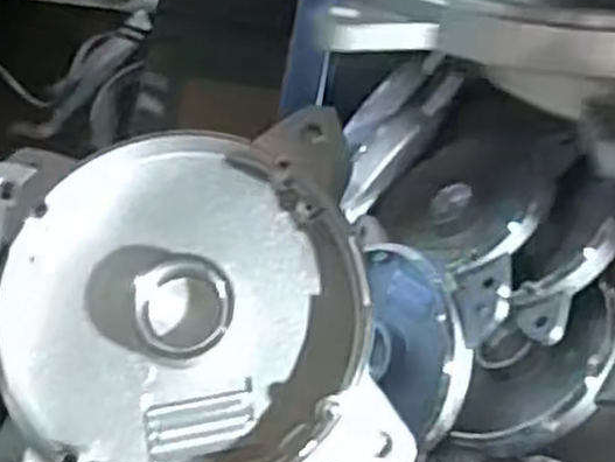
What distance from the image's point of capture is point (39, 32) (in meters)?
1.330

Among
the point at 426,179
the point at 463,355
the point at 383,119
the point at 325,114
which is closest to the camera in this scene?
the point at 325,114

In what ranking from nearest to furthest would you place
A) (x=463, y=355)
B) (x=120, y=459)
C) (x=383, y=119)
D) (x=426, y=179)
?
(x=120, y=459)
(x=463, y=355)
(x=383, y=119)
(x=426, y=179)

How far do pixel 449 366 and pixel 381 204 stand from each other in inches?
7.90

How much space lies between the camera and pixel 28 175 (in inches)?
13.81

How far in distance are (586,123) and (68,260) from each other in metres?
0.194

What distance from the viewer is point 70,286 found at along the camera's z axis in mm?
335

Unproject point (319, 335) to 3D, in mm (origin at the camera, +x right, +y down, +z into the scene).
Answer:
(4, 39, 331)

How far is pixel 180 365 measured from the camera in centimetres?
33.1

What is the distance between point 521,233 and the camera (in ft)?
1.845

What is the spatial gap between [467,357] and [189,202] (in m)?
0.233

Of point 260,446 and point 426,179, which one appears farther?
point 426,179

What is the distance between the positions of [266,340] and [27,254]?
0.096 metres

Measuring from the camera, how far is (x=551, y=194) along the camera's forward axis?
0.592 meters

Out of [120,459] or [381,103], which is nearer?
[120,459]

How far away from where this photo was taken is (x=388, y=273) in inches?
23.25

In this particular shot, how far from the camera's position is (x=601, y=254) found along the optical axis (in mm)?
539

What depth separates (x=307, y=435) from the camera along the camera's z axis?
32.1 centimetres

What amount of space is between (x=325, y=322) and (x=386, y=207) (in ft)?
1.177

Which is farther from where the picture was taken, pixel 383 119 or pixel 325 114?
pixel 383 119

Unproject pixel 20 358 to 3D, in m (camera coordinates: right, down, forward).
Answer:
(-0.106, 0.047, 0.322)

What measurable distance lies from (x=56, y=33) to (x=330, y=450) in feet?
3.744

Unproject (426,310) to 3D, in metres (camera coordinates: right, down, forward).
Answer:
(0.076, 0.051, 0.563)
